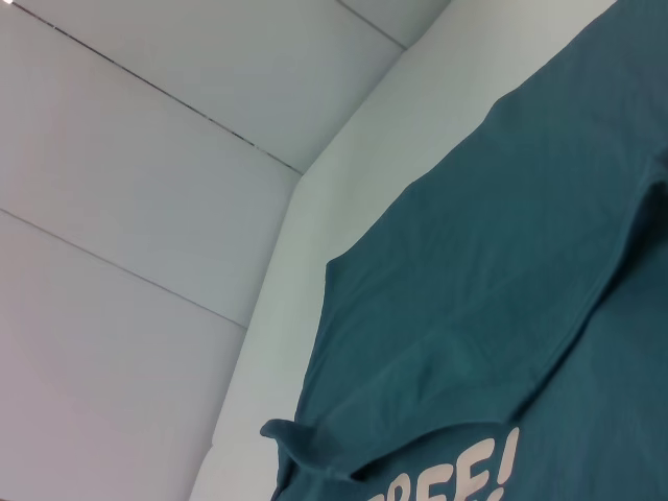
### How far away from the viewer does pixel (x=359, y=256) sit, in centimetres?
about 76 cm

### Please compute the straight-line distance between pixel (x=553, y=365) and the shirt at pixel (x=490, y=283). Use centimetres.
about 11 cm

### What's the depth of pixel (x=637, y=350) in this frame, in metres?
about 0.32 m

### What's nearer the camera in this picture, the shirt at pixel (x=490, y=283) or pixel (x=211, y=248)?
the shirt at pixel (x=490, y=283)

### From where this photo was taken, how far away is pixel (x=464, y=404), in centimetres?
about 43 cm

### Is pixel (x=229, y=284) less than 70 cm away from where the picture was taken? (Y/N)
N

